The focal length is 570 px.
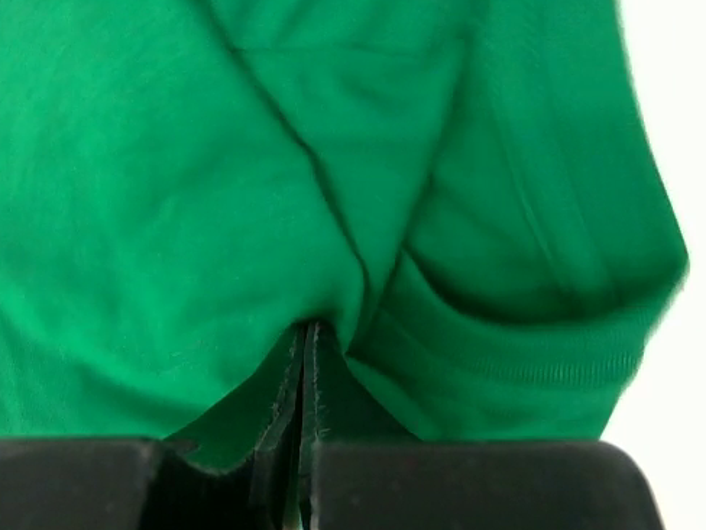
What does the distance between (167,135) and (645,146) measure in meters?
0.106

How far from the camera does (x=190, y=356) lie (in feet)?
0.513

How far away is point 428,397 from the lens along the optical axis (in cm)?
14.5

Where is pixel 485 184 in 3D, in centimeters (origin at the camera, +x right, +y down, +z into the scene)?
(2.9, -1.7, 12.6)

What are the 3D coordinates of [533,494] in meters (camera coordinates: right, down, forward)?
(0.010, 0.013, 0.032)

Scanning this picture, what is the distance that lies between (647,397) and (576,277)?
0.120ft

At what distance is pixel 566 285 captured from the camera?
12.8cm

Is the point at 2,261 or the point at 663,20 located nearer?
the point at 663,20

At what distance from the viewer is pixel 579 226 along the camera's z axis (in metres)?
0.124

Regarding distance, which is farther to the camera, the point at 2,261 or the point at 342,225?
the point at 2,261

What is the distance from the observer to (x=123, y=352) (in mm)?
164

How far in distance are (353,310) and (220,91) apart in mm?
60

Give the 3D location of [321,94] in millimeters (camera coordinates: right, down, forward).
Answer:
(-7, -37, 124)

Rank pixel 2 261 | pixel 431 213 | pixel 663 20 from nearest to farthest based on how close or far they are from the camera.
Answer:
pixel 663 20 < pixel 431 213 < pixel 2 261

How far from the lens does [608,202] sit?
0.122 meters

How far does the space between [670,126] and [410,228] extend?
5.5 cm

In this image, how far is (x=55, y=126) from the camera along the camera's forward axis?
0.469 feet

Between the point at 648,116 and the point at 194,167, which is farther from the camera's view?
the point at 194,167

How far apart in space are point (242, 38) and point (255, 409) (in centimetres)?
8.2

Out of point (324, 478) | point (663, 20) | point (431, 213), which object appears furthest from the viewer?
point (431, 213)

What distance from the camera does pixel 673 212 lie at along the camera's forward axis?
0.119 meters

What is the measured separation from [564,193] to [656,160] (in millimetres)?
18

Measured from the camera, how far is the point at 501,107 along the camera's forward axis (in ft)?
0.389
